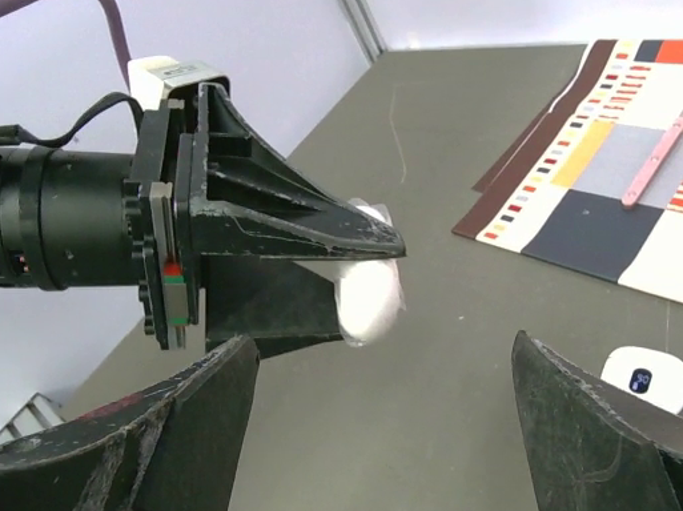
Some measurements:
> Tell me how much farther the gripper must advance to line up with the small white squarish case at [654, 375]. (in centimetres)
Around 8.8 cm
> Please say whether the small white squarish case lies to the right of the robot's hand. Write 1 for yes and 0 for no.
1
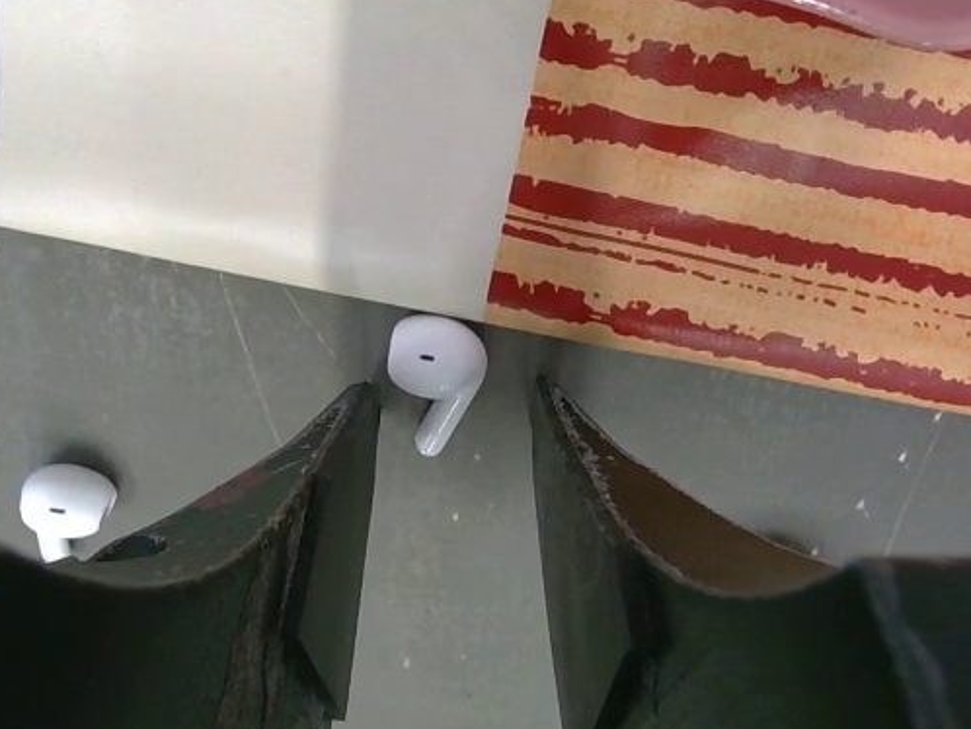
> Tell me how much farther the gripper must advance to line up with the placemat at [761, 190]. (in centimetres)
Around 1.3 cm
> Please say whether the placemat lies to the right of the robot's hand. Write 1 for yes and 0 for no.
1
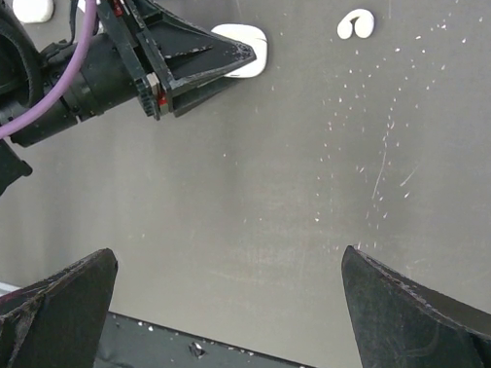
> Tell me how much farther the gripper must advance to line up with the small curved white earbud at [362, 17]. (in centimetres)
Around 21.8 cm
> Please say whether the small curved white earbud at [362, 17] lies to the right of the robot's hand. Write 1 for yes and 0 for no.
1
